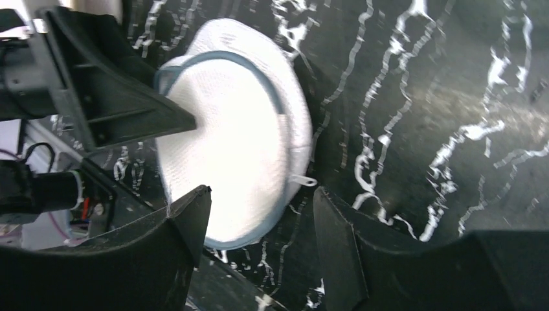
> Relative to the hand, does the bag at [226, 149] fall on the left or right?
left
> how far forward must the claw go to be level with the bag at [226, 149]
approximately 67 millimetres
